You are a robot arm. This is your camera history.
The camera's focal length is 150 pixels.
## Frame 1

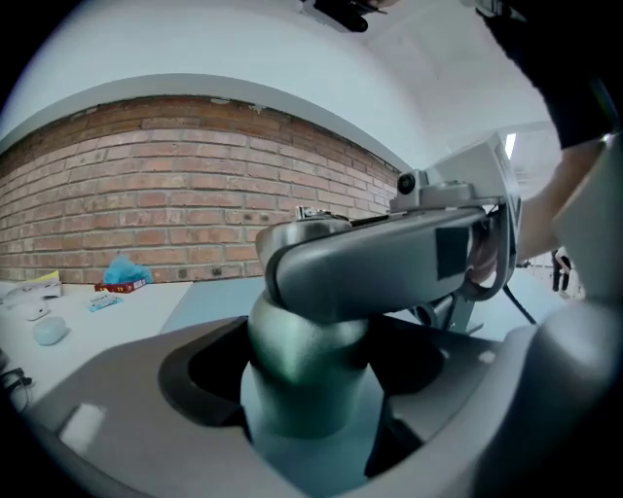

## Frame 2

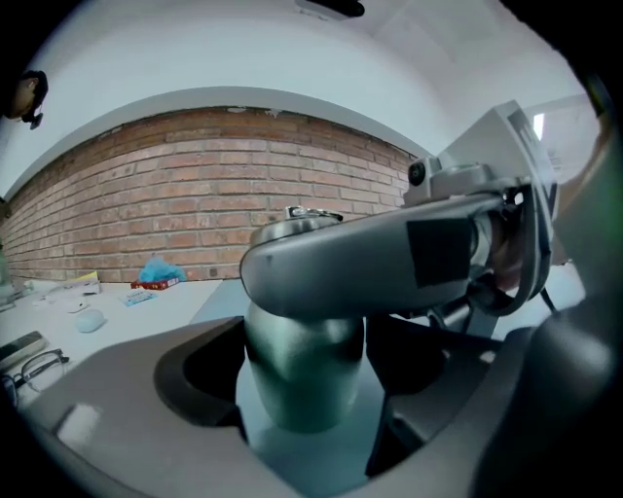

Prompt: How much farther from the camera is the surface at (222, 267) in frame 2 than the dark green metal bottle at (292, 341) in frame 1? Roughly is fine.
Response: 377 mm

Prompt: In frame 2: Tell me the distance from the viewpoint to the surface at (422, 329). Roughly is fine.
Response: approximately 73 mm

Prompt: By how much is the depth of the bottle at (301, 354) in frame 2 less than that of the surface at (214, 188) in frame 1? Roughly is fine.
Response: 327 mm

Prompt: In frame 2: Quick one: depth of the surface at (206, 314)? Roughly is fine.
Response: approximately 242 mm

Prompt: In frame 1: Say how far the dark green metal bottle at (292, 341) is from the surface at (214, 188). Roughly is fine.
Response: approximately 505 mm

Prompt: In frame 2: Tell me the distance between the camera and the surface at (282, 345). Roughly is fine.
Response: approximately 82 mm

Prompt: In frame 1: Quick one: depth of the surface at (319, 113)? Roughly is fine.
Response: approximately 475 mm

